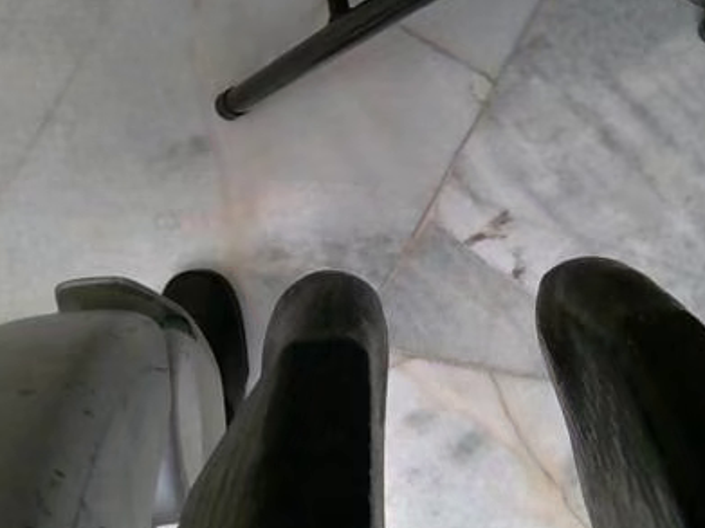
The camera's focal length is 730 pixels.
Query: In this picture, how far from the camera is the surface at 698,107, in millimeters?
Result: 643 mm.
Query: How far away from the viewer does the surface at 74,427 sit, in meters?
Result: 0.165 m.
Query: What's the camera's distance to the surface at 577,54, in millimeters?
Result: 637 mm.
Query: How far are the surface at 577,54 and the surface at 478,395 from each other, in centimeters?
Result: 31.6 cm.
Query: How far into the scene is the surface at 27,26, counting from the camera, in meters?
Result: 0.615 m.
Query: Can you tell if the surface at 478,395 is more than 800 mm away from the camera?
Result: No.
